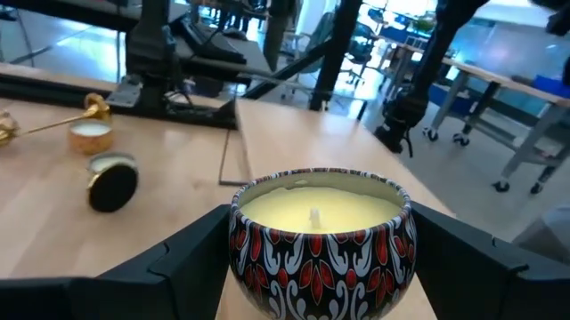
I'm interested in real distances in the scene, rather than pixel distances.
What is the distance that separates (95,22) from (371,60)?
511.7 cm

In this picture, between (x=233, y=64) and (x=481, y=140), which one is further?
(x=481, y=140)

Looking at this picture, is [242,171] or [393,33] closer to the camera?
[242,171]

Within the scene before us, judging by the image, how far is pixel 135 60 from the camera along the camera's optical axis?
0.552 m

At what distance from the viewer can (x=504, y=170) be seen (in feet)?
10.903

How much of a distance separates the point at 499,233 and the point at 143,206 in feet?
9.035

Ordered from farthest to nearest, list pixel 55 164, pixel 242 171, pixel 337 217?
pixel 242 171 > pixel 55 164 > pixel 337 217

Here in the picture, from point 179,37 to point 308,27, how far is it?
3.446 m

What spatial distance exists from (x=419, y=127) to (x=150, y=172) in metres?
4.486

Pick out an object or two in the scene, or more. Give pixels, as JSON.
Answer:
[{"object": "candle tin", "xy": [321, 233]}]

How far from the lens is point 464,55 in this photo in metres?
4.161

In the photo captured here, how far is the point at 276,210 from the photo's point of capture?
10.3 centimetres

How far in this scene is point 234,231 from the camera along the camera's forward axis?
88 mm

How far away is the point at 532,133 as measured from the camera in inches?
125.50

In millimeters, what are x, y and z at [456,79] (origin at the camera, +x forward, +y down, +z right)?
(4099, -1197, 2430)

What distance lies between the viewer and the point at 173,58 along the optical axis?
57.3 cm

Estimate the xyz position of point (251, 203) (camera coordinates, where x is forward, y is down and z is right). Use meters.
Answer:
(0.106, 0.015, -0.013)

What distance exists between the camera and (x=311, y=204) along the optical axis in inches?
4.19
